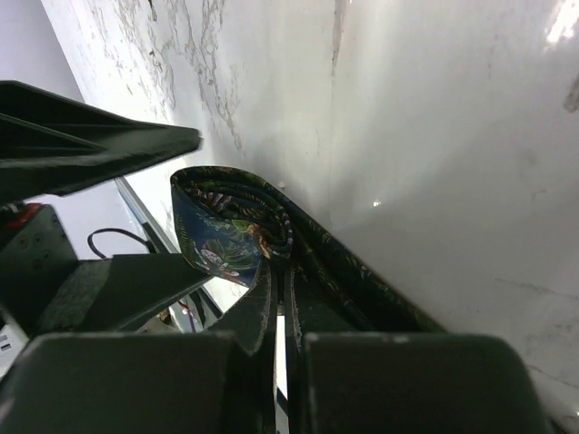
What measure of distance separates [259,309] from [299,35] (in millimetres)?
74

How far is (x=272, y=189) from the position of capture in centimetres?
14.6

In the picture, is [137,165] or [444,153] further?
[137,165]

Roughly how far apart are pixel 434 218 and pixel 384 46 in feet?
0.134

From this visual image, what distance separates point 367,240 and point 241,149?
7.6 centimetres

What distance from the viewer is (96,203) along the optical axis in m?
0.730

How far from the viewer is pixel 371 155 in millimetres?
94

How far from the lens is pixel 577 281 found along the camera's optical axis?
0.211 ft

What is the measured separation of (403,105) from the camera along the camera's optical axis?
7.9 centimetres

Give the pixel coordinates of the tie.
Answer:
(231, 231)

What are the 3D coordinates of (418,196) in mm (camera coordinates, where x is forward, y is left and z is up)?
(87, -32, 5)

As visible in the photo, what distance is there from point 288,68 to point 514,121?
0.066 metres

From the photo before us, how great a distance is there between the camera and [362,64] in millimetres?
83

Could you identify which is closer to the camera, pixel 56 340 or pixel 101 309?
pixel 56 340

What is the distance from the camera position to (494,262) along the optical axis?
0.077 m

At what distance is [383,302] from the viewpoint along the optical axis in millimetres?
113

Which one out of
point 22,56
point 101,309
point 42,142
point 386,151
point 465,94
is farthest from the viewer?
point 22,56

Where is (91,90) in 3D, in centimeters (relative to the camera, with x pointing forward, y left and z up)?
(46.0, 25.9, 16.6)
